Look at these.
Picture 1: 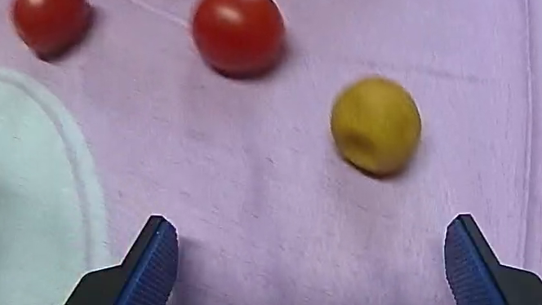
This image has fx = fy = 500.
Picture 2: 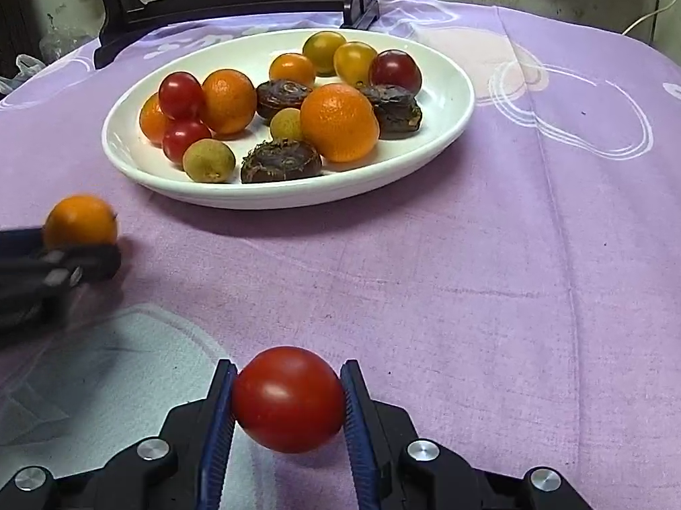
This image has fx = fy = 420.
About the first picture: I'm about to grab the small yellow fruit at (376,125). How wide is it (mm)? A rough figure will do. 26 mm.
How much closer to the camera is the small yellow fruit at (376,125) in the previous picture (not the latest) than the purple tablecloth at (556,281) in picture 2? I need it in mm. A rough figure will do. 32 mm.
